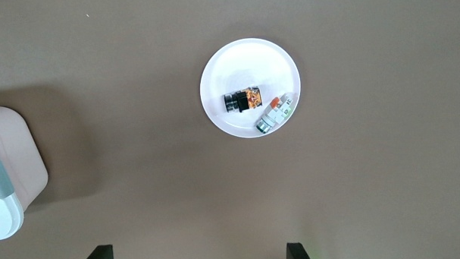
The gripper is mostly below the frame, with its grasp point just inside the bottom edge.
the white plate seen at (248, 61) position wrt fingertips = 69 millimeters to the right; 163 millimeters up; 395 millimeters forward
